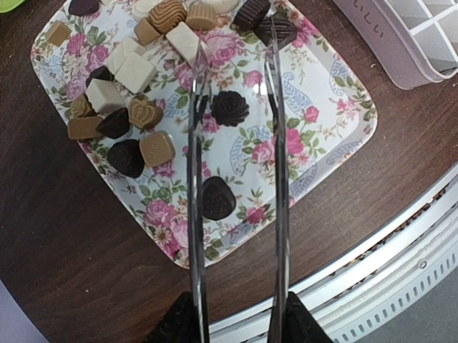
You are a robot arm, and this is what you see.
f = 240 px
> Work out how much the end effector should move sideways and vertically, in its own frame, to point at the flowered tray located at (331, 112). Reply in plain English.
It's 77 millimetres right and 61 millimetres up.
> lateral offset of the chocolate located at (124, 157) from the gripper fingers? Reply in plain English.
My estimate is 91 millimetres left.
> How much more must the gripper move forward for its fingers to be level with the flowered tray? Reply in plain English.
It's 125 millimetres.
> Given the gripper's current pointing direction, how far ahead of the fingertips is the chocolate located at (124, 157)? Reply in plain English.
About 107 millimetres, forward only.
